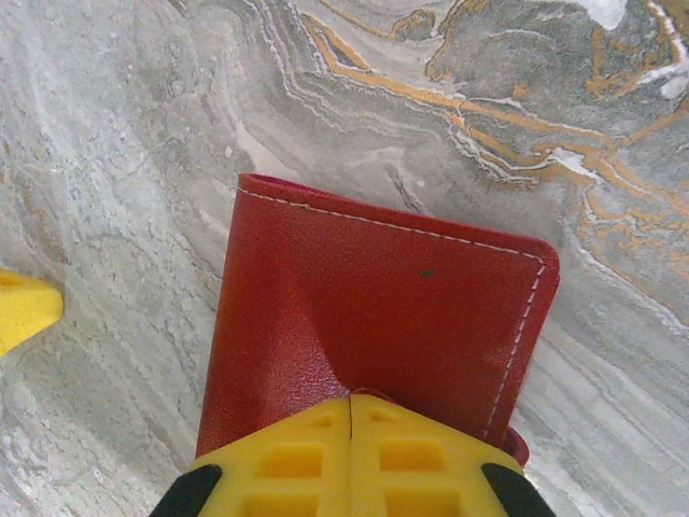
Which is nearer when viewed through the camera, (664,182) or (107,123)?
(664,182)

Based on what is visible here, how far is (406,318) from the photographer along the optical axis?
0.291 ft

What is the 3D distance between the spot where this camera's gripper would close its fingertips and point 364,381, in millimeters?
8

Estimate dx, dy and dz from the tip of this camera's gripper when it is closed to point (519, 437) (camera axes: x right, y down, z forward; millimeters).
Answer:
(40, 7, 5)

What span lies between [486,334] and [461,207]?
0.030 meters

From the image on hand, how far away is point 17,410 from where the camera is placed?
16.1cm

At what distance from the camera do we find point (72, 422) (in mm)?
152

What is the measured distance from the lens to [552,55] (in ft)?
0.285

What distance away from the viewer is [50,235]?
0.142 metres

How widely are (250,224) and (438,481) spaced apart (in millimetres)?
65

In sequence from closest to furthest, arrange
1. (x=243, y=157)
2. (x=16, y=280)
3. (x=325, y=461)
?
(x=325, y=461) < (x=243, y=157) < (x=16, y=280)

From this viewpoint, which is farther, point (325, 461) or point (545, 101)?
point (545, 101)

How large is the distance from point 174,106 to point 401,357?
9.3 cm

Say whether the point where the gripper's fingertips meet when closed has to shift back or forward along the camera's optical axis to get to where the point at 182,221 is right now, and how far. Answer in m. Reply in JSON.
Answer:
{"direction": "forward", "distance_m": 0.030}

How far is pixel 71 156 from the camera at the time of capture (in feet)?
0.440

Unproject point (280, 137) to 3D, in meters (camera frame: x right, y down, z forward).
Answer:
(-0.017, -0.032, 0.109)

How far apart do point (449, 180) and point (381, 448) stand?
2.35 inches

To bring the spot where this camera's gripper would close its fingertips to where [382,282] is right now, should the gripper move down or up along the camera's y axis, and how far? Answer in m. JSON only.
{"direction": "up", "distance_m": 0.030}

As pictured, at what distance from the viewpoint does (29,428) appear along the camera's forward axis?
0.161 m

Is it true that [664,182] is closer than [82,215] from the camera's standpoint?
Yes

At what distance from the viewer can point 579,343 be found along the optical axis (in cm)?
9.3

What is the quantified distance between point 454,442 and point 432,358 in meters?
0.021

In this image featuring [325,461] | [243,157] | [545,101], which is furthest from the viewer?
[243,157]

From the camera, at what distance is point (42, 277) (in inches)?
5.76

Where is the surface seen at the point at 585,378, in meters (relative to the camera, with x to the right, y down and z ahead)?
(0.054, 0.027, 0.094)

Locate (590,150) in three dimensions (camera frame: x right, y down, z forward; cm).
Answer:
(5.1, -2.3, 8.7)

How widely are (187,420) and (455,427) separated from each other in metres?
0.088
